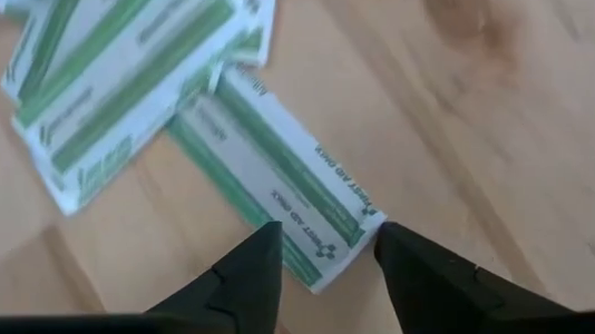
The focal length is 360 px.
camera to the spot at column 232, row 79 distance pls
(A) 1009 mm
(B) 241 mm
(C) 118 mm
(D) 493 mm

C

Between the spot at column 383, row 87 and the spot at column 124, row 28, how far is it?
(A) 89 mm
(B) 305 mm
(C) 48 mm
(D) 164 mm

A

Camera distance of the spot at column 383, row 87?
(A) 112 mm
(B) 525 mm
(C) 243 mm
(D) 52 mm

A

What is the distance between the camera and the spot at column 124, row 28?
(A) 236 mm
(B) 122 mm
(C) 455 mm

B

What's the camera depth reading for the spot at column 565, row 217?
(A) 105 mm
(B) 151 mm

A

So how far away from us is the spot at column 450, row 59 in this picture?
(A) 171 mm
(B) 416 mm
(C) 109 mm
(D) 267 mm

C

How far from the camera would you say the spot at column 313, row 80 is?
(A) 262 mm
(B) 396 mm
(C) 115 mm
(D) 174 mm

C

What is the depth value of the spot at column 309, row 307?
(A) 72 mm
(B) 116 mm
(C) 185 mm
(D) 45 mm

B

